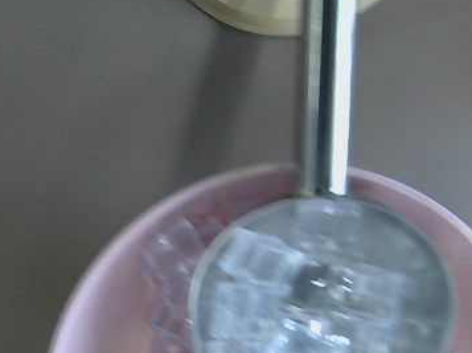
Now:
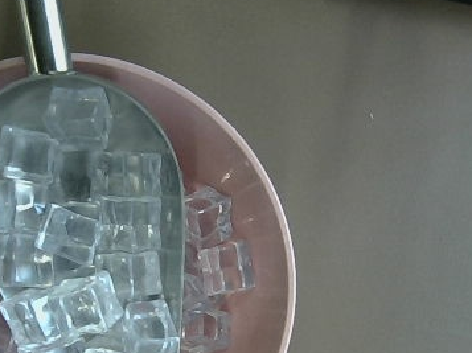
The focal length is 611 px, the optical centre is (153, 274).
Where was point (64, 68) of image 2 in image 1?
[342, 188]
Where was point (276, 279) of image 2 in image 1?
out of view
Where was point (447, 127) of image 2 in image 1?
out of view
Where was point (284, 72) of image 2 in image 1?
out of view
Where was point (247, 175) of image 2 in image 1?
out of view
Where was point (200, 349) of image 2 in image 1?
out of view
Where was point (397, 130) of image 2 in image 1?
out of view
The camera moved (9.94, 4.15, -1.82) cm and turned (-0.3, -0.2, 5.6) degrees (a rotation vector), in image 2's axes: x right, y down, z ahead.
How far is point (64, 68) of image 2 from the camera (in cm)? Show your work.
Match in image 1: (342, 188)
Lens distortion: small
Corrected for the turn = (342, 188) rotated by (0.3, 0.2, -5.6) degrees = (335, 166)
Shift in x = 335 - 64 = 271 px
Pixels from centre = 335 - 153 = 182 px
Depth = (focal length * move right - pixels from centre * move ahead) / shift = (611 * 9.94 - 182 * (-1.82)) / 271 = (6073.34 - (-331.24)) / 271 = 6404.58 / 271 = 23.6 cm
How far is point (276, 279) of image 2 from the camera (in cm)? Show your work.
Match in image 1: out of view, so can't triangulate
Depth: about 27.3 cm
